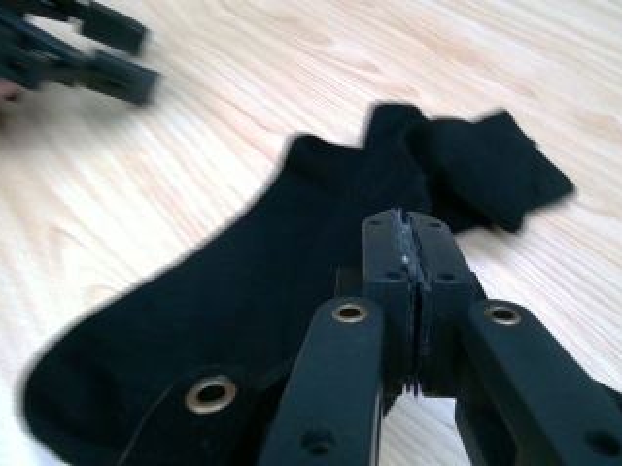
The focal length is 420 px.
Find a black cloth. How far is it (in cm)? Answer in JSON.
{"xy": [222, 311], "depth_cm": 19.4}
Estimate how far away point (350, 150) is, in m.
0.26
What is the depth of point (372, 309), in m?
0.07
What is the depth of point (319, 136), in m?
0.26
